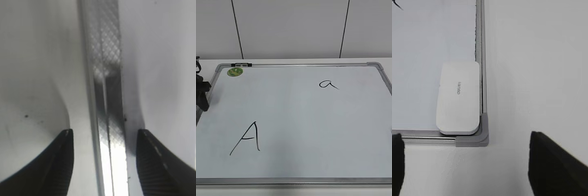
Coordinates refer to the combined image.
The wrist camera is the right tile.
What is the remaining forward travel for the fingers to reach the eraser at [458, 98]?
0.244 metres forward.
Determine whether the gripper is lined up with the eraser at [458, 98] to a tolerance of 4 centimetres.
No.
